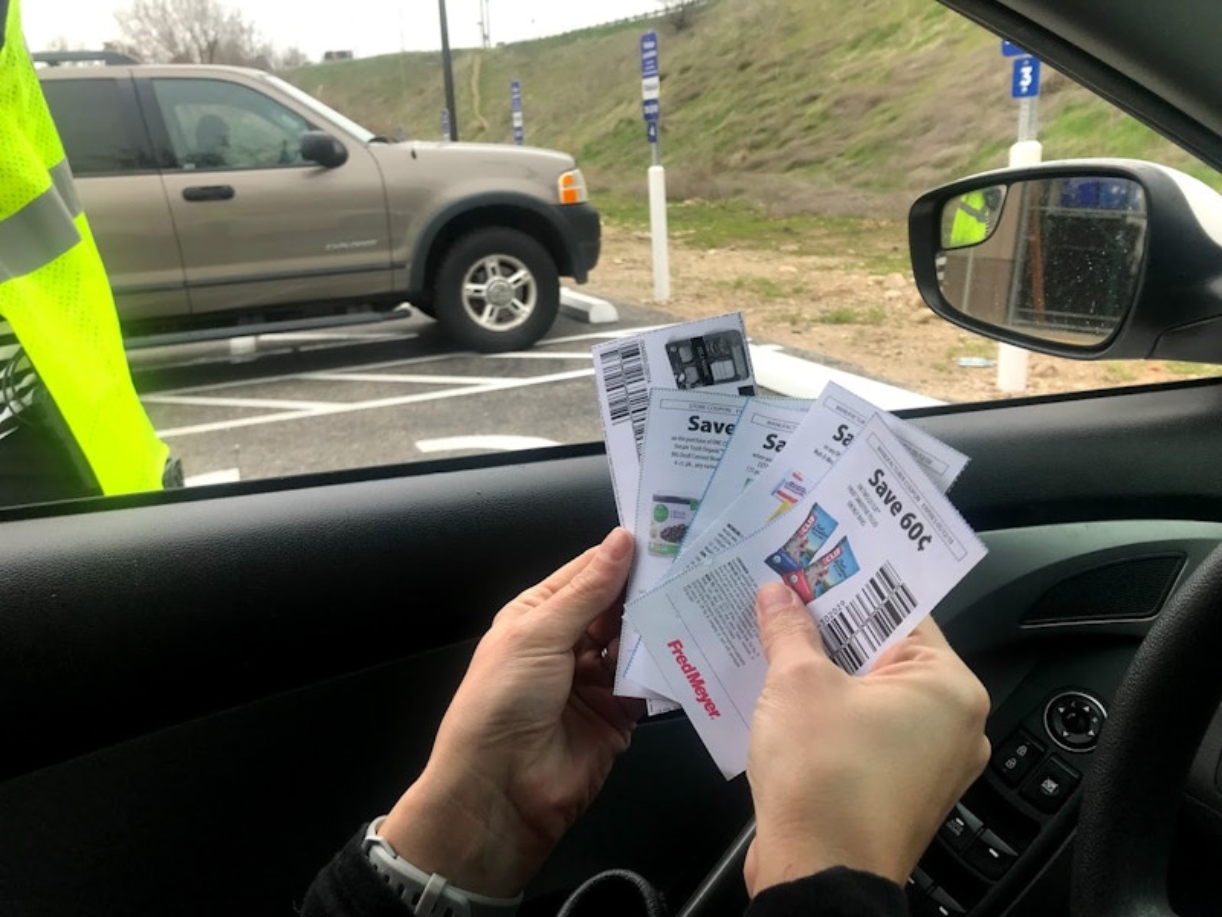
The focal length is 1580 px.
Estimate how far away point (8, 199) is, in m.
1.09
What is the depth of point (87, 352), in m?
1.17
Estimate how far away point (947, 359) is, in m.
1.52
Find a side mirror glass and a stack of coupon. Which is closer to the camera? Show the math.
Side mirror glass: at (1045, 255), depth: about 115.7 cm
Stack of coupon: at (764, 520), depth: about 91.4 cm
Compare the depths: 91.4 < 115.7
Closer to the camera: stack of coupon
